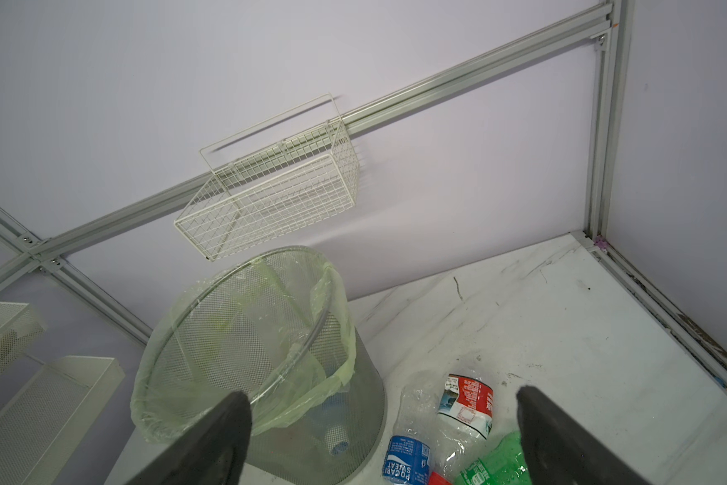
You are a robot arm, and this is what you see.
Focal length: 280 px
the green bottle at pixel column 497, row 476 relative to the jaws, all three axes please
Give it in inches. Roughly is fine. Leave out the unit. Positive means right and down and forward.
[5, 12, 5]
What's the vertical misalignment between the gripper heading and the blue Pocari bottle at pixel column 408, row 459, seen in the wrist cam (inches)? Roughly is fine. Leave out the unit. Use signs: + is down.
13
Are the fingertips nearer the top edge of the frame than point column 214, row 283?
no
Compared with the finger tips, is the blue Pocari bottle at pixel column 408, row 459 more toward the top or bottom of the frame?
bottom
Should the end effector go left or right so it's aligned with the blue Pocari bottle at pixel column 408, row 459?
right
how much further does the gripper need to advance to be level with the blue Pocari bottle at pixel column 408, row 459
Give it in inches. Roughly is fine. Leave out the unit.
6
